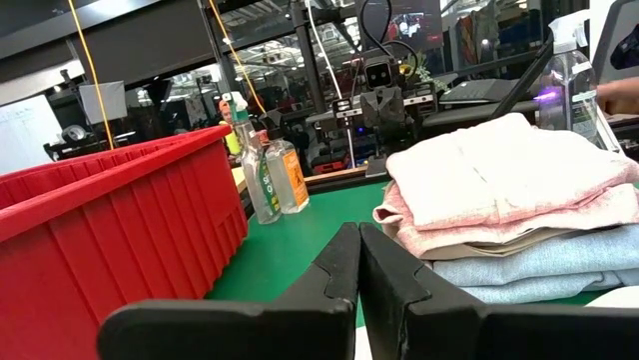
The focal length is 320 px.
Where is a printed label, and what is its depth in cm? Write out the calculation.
Pixel: (292, 164)
Endpoints: (288, 153), (303, 201)
Apparent size = sqrt((303 - 288)^2 + (201 - 153)^2) = 50 px
Physical size: about 11.3 cm
Distance from the camera = focal length * physical size / apparent size = 320 * 11.3 / 50 = 72.3 cm
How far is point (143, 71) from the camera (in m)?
3.577
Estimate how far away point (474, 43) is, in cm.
334.9
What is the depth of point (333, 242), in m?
0.088
